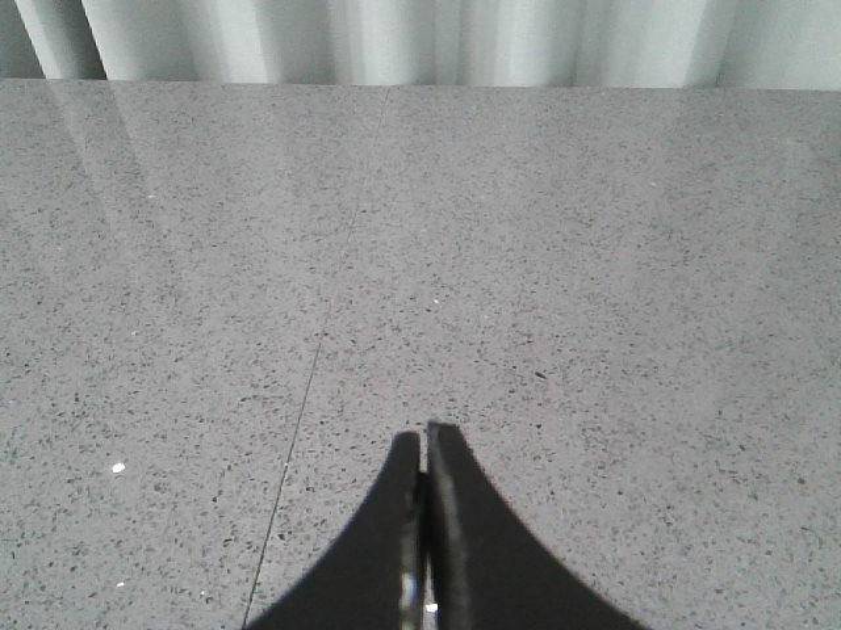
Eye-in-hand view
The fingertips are 16cm off the floor.
